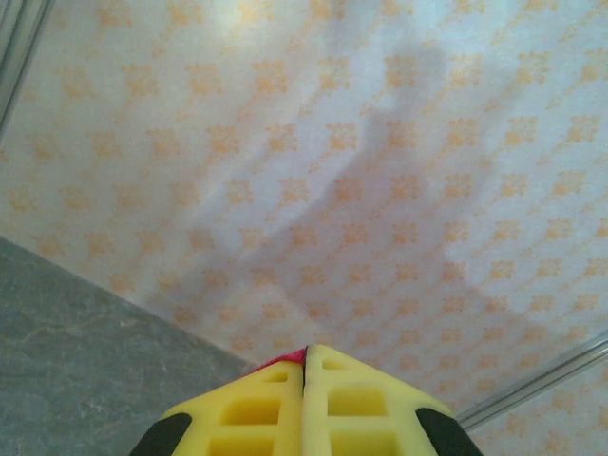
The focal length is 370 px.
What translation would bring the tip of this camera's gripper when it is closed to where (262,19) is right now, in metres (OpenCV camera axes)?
(-0.050, -0.316, 0.404)

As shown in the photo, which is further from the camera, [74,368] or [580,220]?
[580,220]

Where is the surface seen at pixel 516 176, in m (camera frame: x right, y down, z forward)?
(0.366, -0.089, 0.625)

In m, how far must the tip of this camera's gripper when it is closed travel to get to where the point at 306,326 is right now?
0.74

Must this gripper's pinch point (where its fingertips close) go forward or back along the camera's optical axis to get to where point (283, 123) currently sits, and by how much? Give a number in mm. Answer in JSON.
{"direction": "forward", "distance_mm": 481}

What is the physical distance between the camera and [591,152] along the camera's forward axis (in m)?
0.60

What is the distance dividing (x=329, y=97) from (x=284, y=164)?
5.01 inches

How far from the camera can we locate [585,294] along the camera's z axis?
76.8 cm

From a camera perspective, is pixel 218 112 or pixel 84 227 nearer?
pixel 218 112

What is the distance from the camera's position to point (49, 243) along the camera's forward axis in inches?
26.96

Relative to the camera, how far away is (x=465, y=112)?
1.860ft

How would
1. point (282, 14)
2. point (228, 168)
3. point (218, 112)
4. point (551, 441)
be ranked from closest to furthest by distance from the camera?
point (282, 14) → point (218, 112) → point (228, 168) → point (551, 441)

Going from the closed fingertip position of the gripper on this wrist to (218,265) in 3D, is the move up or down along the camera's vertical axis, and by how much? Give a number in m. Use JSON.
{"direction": "down", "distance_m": 0.036}

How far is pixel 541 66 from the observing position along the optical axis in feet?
1.74

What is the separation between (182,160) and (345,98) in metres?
0.27

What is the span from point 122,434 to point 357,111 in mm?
624

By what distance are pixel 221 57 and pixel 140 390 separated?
0.57 metres

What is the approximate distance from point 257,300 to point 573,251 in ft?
2.04

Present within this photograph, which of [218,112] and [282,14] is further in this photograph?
[218,112]

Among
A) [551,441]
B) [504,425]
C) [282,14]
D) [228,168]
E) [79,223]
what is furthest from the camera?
[504,425]

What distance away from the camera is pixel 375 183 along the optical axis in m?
0.63

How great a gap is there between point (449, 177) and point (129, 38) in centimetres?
52.9

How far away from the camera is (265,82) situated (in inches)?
21.30

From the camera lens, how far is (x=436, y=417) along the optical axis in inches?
2.37

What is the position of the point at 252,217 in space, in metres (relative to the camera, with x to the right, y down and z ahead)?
(-0.083, -0.021, 0.663)

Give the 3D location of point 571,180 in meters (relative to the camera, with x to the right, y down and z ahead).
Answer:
(0.462, -0.083, 0.629)

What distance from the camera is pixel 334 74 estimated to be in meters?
0.54
